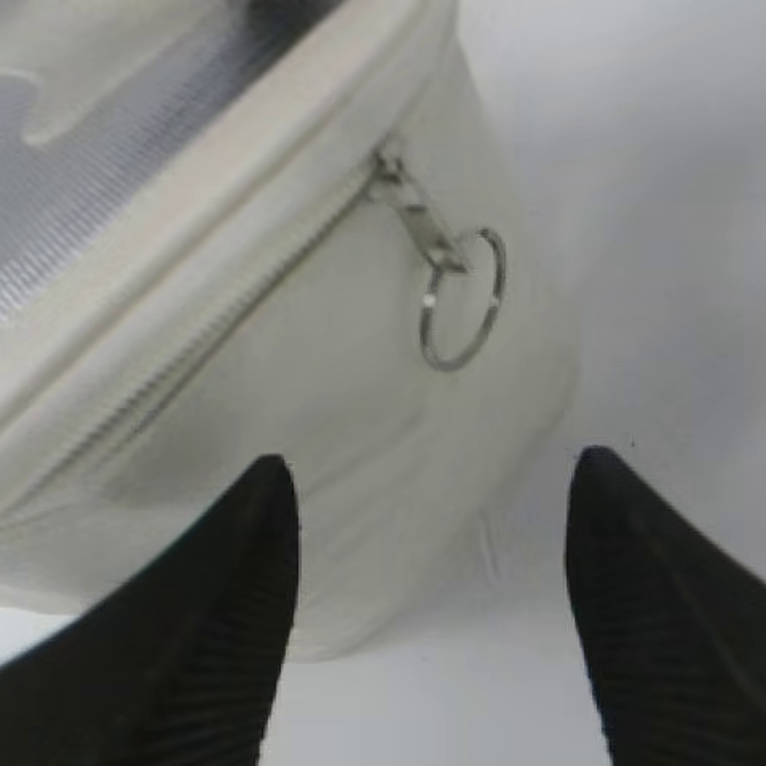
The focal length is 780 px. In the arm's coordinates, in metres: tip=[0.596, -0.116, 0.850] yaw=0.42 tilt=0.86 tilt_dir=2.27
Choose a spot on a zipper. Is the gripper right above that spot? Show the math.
Zipper: at (214, 327)
Going straight down, the gripper lands at: (557, 592)
Offset right in the picture ≈ -0.026 m
Offset up in the picture ≈ 0.026 m
Picture right, in the arm's axes = (cos(yaw), sin(yaw)) = (cos(0.42), sin(0.42)) = (0.913, 0.408)
Picture up, in the arm's axes = (-sin(yaw), cos(yaw)) = (-0.408, 0.913)
Move = offset right · picture right + offset up · picture up = -0.026 · (0.913, 0.408) + 0.026 · (-0.408, 0.913) = (-0.034, 0.013) m
Target = tip + move = (0.596, -0.116) + (-0.034, 0.013) = (0.562, -0.103) m
Distance to move = √((-0.034)² + 0.013²) = 0.036 m
Lined up (within 0.02 m)? 0.036 ≥ 0.02, so no
